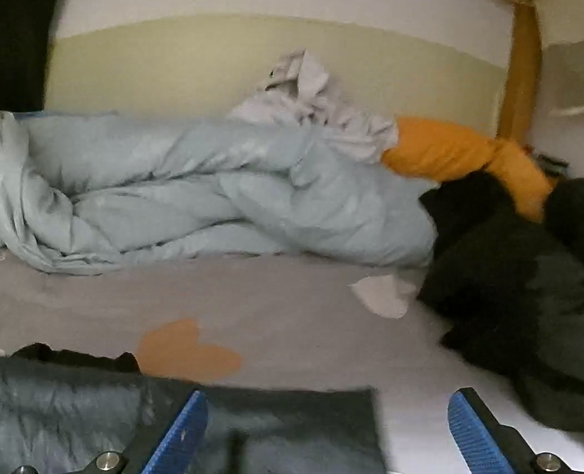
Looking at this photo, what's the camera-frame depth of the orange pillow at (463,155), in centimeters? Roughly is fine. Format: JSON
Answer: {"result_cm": 75}
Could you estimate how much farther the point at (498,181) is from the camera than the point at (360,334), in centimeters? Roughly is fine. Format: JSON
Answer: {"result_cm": 23}
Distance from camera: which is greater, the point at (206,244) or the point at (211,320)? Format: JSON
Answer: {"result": "point at (206,244)"}
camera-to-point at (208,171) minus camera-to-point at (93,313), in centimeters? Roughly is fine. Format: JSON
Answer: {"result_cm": 17}
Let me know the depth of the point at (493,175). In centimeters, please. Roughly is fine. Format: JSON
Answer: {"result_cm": 67}
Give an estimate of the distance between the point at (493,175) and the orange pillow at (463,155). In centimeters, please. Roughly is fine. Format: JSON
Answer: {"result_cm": 10}
